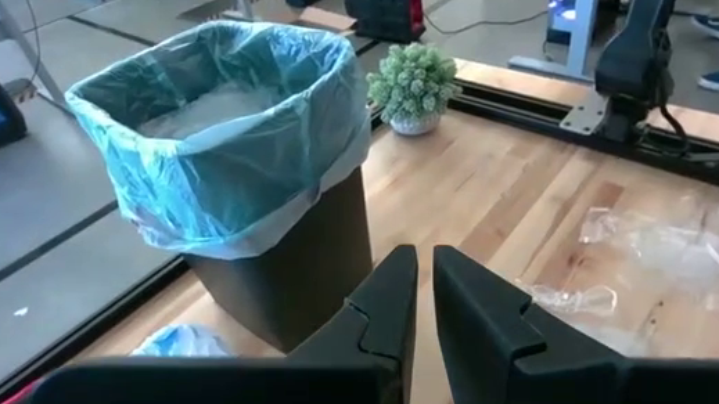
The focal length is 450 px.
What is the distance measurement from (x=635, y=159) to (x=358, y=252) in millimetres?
441

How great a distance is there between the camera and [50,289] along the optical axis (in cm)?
172.6

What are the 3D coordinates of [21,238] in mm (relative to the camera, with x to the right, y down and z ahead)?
(-1464, 158, 1995)

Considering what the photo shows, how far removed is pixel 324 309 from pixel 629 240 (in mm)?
376

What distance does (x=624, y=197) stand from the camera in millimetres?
585

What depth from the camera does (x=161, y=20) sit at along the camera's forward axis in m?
3.870

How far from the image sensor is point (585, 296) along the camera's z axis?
48.5 cm

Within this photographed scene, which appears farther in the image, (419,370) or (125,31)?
(125,31)

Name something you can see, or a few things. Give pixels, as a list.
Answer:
- light-blue bag (230, 118)

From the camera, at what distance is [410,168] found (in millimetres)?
709

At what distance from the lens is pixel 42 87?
3170 millimetres

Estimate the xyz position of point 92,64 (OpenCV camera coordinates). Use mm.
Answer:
(-1956, -1012, 3318)

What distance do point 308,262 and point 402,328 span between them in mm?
350

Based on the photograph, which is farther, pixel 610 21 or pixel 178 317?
pixel 610 21

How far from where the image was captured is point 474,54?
2504 mm

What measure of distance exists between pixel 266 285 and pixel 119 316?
0.887 ft

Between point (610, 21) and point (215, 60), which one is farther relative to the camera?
point (610, 21)

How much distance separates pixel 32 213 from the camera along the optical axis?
212.7cm
